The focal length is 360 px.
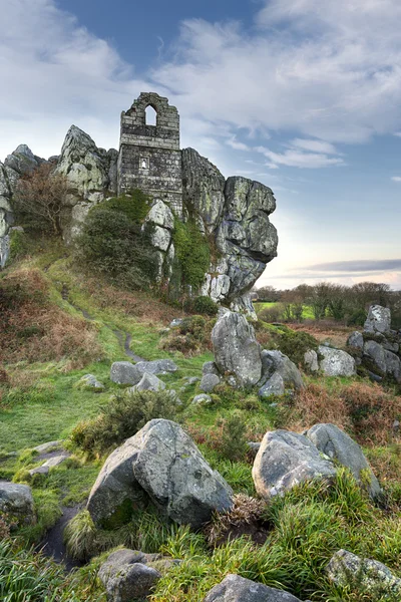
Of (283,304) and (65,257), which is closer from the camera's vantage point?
(65,257)

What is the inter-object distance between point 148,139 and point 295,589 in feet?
131

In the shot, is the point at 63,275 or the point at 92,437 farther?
the point at 63,275

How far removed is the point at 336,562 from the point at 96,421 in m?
6.39

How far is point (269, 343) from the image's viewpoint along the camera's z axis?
20.3m

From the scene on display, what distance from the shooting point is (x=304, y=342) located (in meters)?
20.9

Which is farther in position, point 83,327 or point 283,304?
point 283,304

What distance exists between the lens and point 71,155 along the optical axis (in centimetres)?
4059

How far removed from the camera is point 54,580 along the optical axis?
4516 mm

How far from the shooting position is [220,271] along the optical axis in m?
41.4

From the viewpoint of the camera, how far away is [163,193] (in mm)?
38719

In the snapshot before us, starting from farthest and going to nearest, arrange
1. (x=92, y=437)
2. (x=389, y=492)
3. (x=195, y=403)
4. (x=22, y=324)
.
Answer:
1. (x=22, y=324)
2. (x=195, y=403)
3. (x=92, y=437)
4. (x=389, y=492)

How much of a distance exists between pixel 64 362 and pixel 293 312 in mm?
46920

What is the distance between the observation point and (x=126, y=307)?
28547 mm

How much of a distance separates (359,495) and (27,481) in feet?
21.4

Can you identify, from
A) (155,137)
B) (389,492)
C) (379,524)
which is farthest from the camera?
(155,137)

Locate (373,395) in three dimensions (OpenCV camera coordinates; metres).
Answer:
(7.61, 4.17, 15.75)

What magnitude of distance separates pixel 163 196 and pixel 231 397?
2998cm

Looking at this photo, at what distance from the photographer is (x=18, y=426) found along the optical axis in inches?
428

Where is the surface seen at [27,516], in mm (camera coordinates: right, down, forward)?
(-2921, 3632, 6043)

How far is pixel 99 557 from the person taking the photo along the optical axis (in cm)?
535

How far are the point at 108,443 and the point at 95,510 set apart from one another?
2.63 meters

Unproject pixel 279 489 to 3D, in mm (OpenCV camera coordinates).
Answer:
(1321, 3154, 6004)
